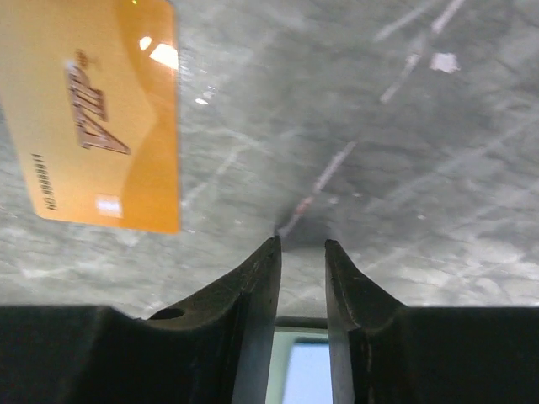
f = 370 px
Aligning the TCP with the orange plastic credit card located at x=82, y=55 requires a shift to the left.
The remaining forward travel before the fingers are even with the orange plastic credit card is 0.019 m.
